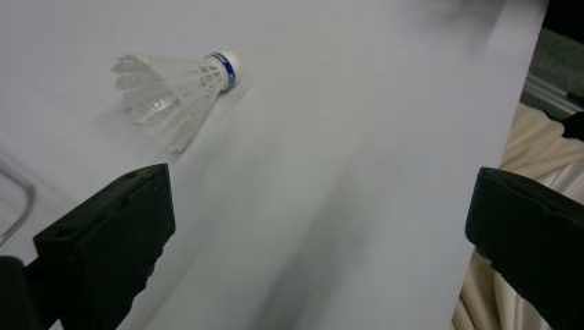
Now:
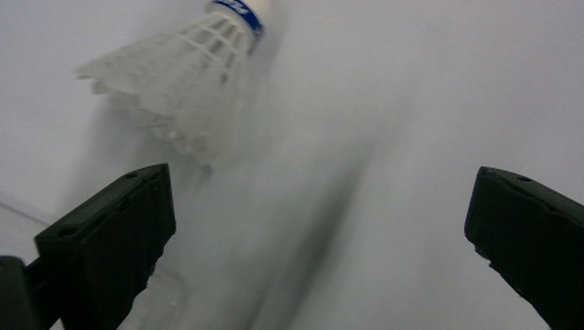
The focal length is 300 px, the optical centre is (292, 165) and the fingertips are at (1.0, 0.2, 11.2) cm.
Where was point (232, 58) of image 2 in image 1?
[214, 90]
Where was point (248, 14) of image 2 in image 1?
[227, 63]
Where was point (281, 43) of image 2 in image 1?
[245, 93]
